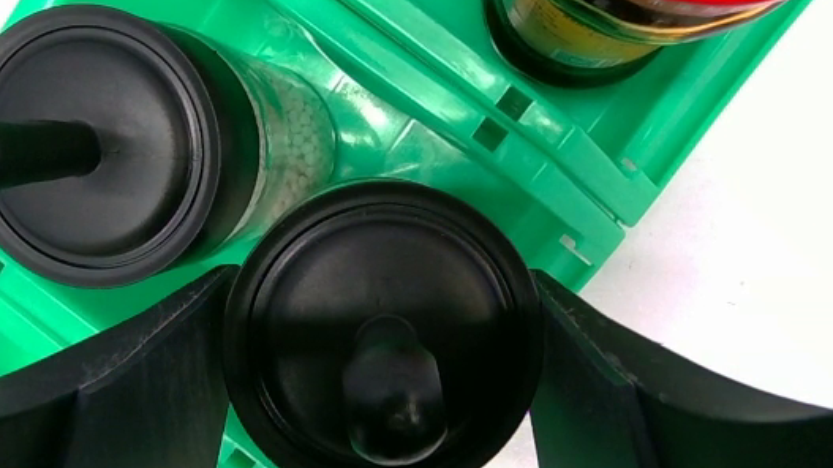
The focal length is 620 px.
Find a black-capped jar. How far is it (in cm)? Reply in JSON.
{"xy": [380, 359], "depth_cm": 9.2}
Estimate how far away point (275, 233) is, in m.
0.116
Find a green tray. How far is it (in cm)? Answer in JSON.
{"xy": [601, 162], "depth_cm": 16.5}
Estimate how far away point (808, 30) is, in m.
0.217
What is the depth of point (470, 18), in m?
0.224
